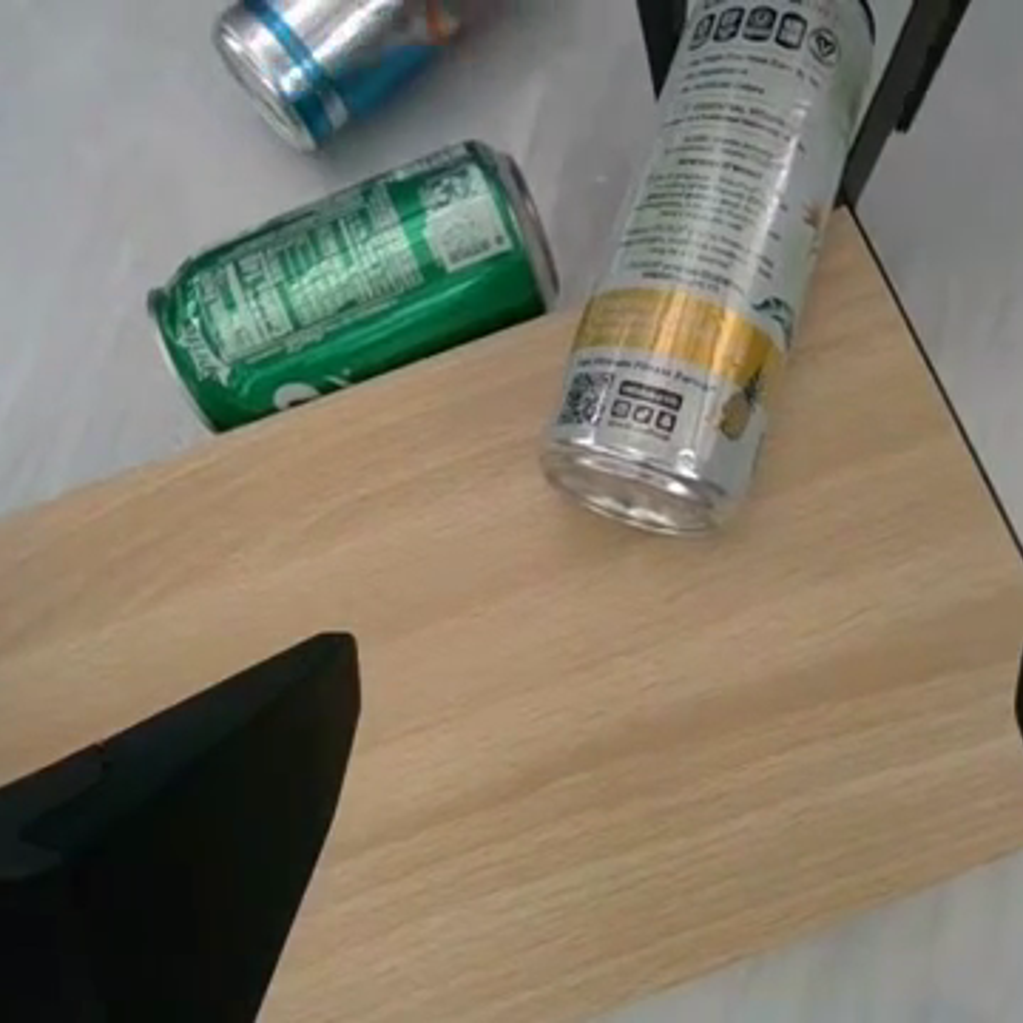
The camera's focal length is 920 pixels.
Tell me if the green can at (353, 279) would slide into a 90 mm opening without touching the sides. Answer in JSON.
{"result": true}
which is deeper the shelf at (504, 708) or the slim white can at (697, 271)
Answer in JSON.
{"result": "shelf"}
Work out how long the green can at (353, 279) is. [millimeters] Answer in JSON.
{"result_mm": 123}
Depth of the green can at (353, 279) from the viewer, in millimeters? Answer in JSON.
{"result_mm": 280}
